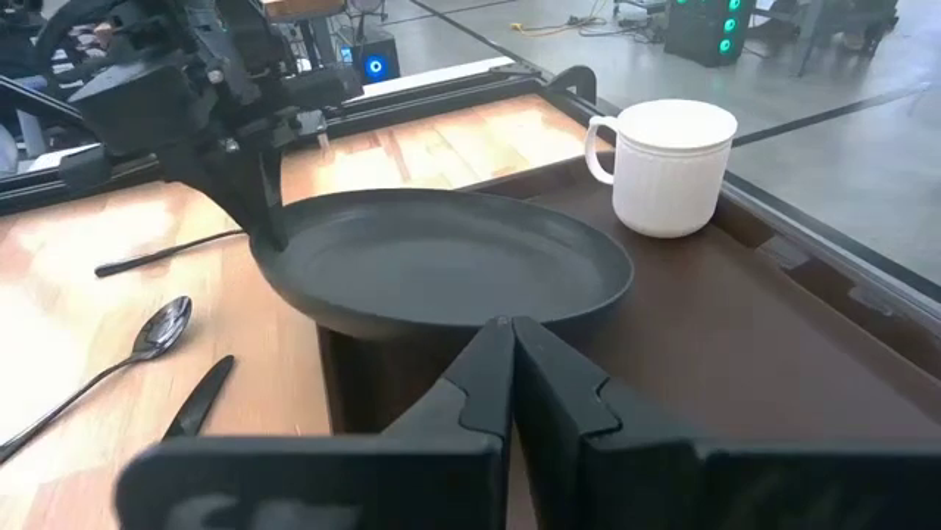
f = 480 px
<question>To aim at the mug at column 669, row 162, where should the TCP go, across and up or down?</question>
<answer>right by 13.9 cm, up by 0.1 cm</answer>
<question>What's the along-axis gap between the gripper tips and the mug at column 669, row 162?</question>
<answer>26.4 cm</answer>
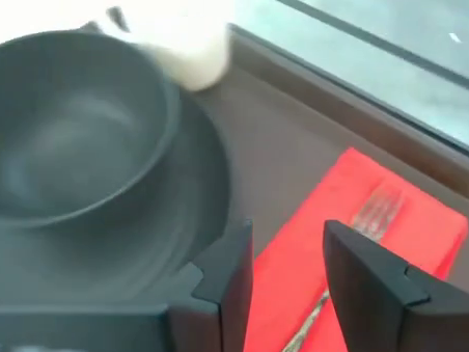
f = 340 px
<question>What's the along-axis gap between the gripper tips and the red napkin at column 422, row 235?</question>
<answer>13.6 cm</answer>
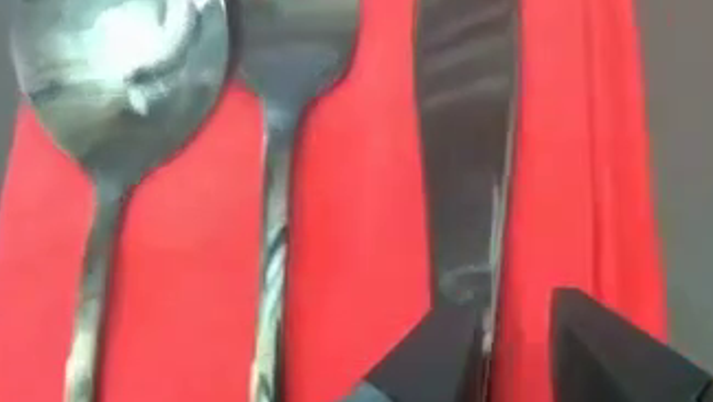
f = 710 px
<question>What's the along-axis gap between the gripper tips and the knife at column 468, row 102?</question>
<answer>2.9 cm</answer>
